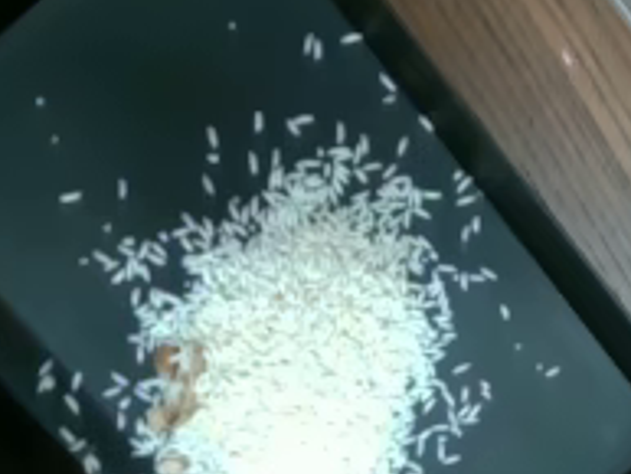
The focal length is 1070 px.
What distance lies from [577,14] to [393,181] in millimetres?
82

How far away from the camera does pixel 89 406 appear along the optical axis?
0.371 meters

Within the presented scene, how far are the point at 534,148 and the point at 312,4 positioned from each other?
3.41 inches

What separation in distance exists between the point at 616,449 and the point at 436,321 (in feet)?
0.264

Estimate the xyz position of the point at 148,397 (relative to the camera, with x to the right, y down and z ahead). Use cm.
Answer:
(-5.6, 5.6, 36.9)

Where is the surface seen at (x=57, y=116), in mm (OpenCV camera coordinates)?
(-82, -38, 362)

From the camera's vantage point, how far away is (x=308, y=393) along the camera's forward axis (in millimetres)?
367

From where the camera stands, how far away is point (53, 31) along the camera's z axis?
359mm

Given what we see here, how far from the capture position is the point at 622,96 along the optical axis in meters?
0.356

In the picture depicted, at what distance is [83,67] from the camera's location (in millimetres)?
360

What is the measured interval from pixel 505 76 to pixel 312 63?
0.064 m

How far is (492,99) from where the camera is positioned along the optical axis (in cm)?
35.8

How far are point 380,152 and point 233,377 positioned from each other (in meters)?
0.092

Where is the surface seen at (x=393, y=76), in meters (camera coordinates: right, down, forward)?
(0.027, -0.052, 0.358)

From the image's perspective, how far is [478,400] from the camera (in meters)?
0.366

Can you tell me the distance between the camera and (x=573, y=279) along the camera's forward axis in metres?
0.362

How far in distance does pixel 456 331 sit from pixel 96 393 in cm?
12.5

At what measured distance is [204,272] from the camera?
14.37 inches
